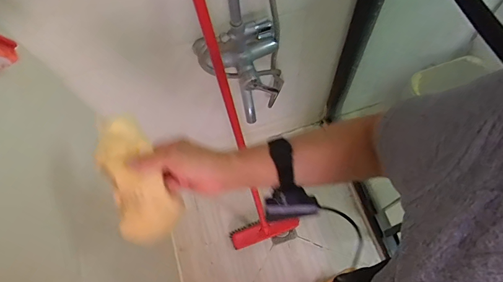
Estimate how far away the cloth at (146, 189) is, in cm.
46.8
